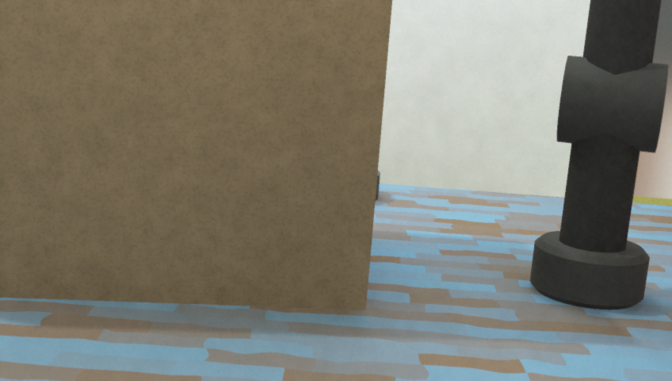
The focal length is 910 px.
**Tell me the distance from the camera to the spot at pixel column 524, row 258. Measure in centimeters. Round it. Tell me briefly.**
Roughly 70 cm.

**Tell me the distance from the camera to the spot at pixel column 135, row 278. Measure in centimeters. Round it. Tell me briefly.**
Roughly 54 cm.

**Tell me the distance from the camera to the spot at pixel column 586, row 339. Measure in centimeters. Round it. Tell me briefly.**
Roughly 53 cm.

**Tell me the distance from the camera to the spot at pixel column 82, row 199. Measure in centimeters. Round it. Tell me briefly.**
Roughly 52 cm.

**Tell me the distance from the camera to the spot at pixel column 307, row 197. Measure in centimeters. Round it. Tell me briefly.**
Roughly 54 cm.

**Tell me the distance from the camera to the spot at pixel column 105, row 119. Measure in centimeters. Round it. Tell me briefly.**
Roughly 51 cm.

**Report the depth value at the spot at pixel column 328, row 157. Measure in centimeters. Round it. Tell me briefly.**
Somewhere near 53 cm.

